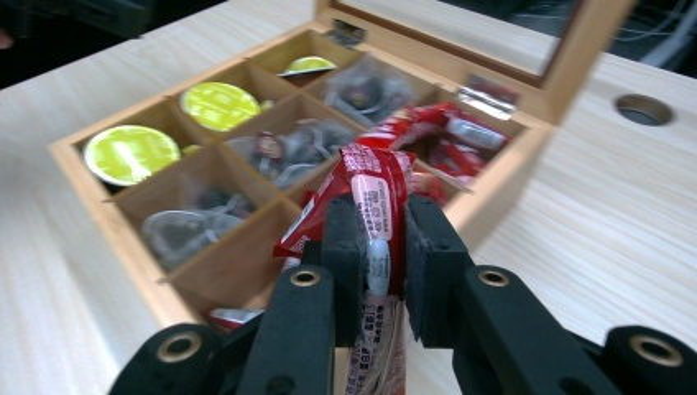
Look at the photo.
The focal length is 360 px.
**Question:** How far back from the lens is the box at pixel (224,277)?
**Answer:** I'd estimate 18.8 cm.

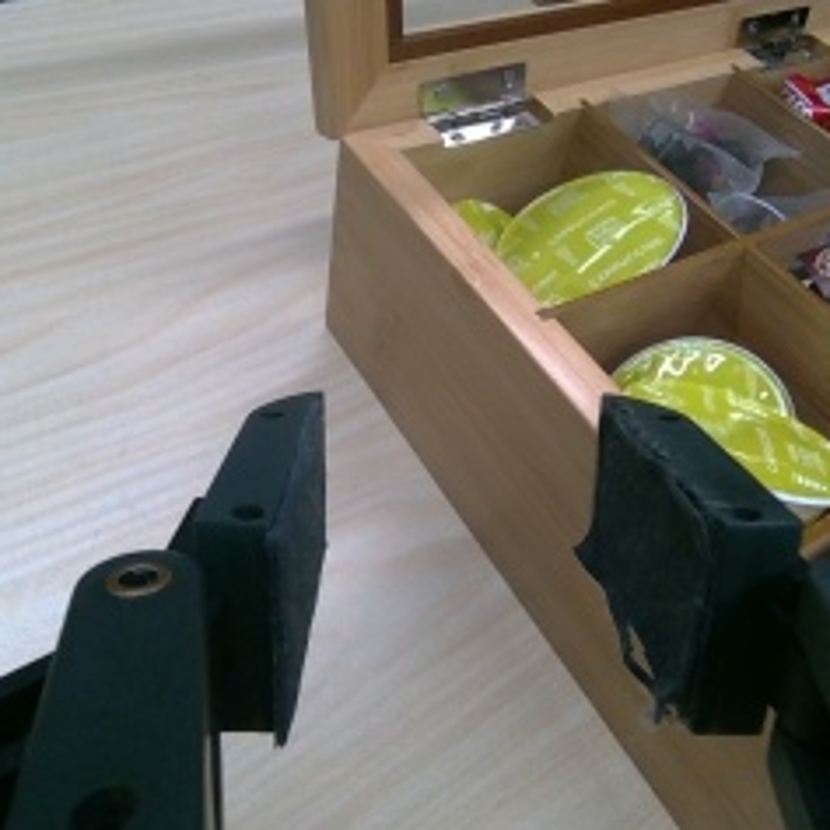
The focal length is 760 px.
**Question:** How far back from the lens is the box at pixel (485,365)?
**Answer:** I'd estimate 18.4 cm.

